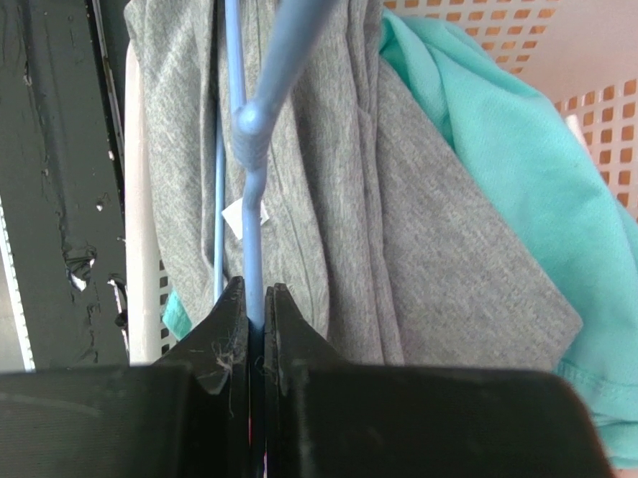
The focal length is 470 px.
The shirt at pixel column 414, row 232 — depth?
The shirt at pixel column 414, row 232 sits about 21.3 cm away.
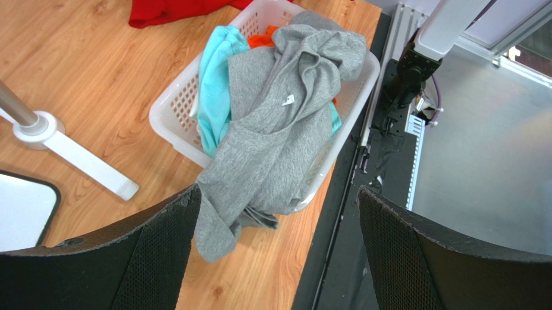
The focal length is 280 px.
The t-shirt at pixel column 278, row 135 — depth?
The t-shirt at pixel column 278, row 135 sits about 35.5 cm away.
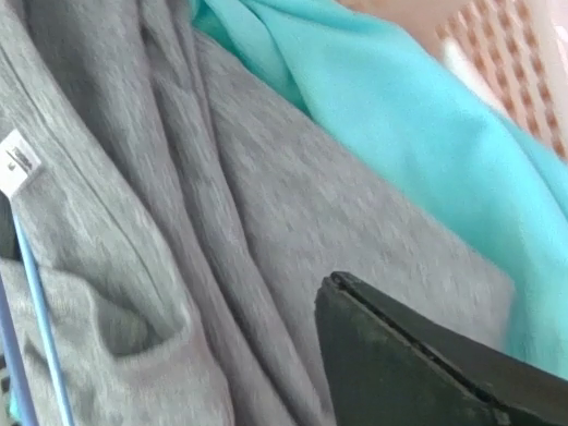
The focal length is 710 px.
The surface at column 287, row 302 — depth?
The surface at column 287, row 302 sits about 25.6 cm away.
